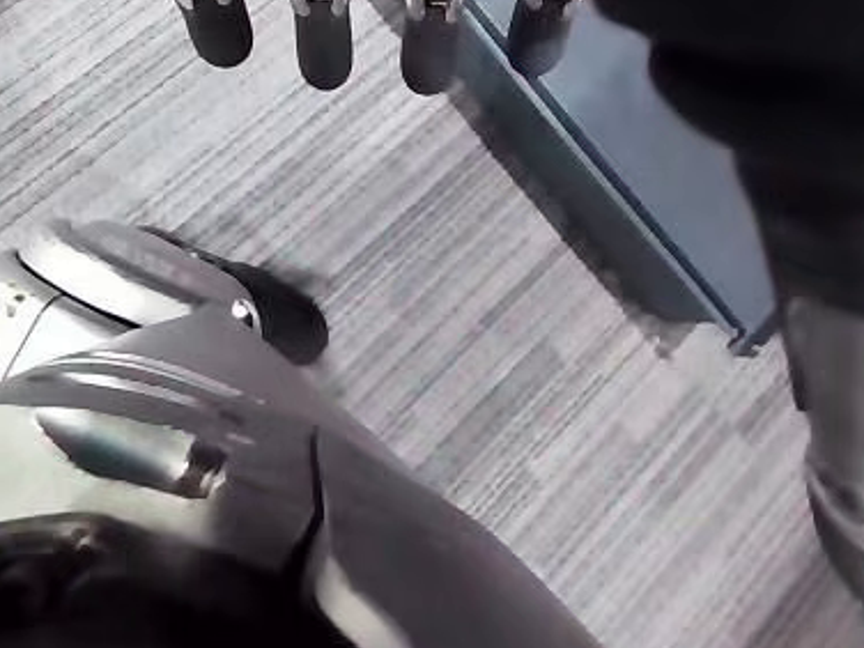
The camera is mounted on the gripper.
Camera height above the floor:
0.624 m.
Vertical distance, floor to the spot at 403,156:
0.000 m.
